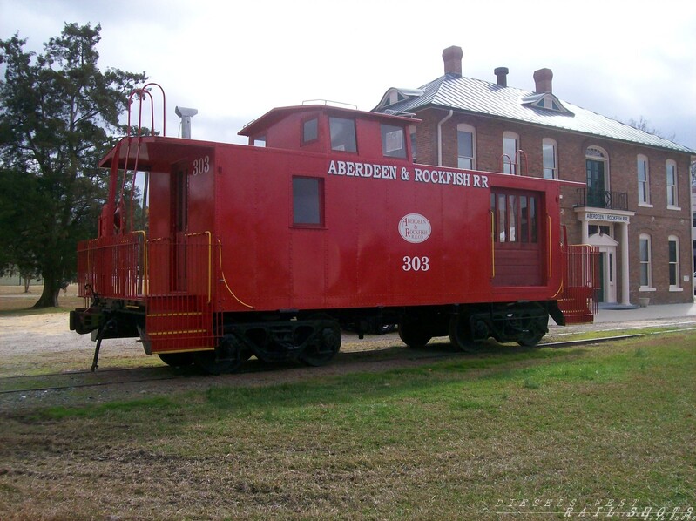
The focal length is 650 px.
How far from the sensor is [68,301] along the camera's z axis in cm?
3669

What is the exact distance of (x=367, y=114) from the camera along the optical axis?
34.2 feet

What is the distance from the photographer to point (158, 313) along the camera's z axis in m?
8.28

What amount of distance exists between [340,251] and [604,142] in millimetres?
19841

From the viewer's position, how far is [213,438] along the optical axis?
5594mm

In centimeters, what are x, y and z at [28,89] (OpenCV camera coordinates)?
(-1355, -725, 2741)

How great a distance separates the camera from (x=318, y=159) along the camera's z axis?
9742 millimetres

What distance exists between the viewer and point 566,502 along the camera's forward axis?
4.22 metres

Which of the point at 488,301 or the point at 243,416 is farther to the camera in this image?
the point at 488,301

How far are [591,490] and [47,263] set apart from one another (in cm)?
2704

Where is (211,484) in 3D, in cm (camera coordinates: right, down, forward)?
(-96, 157, 452)

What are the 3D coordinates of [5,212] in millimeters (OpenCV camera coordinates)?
(-13112, -1852, 24766)

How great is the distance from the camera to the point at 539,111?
982 inches

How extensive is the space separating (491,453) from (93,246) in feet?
23.2

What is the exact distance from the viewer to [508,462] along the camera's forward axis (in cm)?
496

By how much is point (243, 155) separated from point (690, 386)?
6.47 meters

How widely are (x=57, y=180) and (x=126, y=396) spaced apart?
2234 centimetres

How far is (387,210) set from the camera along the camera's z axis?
10.5 meters

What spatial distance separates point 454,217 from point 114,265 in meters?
5.71

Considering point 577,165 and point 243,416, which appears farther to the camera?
point 577,165

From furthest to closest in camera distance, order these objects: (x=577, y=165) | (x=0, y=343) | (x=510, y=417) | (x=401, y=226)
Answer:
(x=577, y=165)
(x=0, y=343)
(x=401, y=226)
(x=510, y=417)

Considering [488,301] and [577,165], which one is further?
[577,165]

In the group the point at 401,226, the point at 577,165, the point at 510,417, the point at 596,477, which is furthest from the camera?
the point at 577,165
